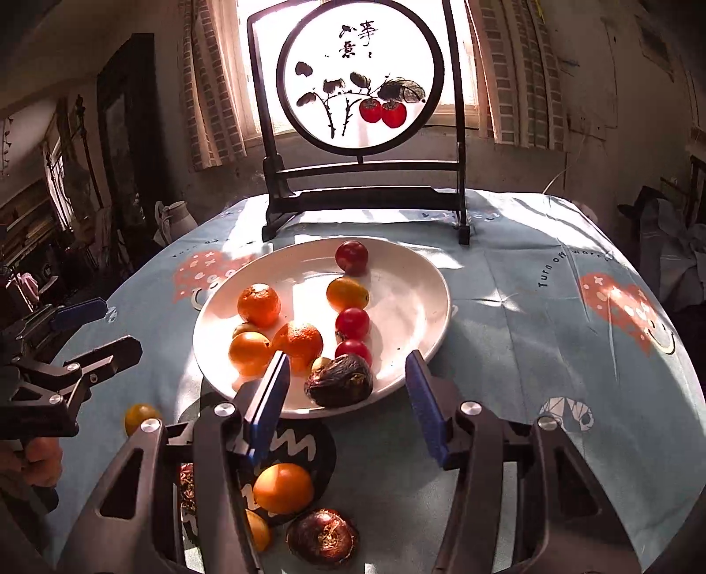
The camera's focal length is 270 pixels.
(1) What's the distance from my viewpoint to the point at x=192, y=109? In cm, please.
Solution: 83.0
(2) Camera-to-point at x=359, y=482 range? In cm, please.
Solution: 14.7
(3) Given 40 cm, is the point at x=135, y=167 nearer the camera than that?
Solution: no
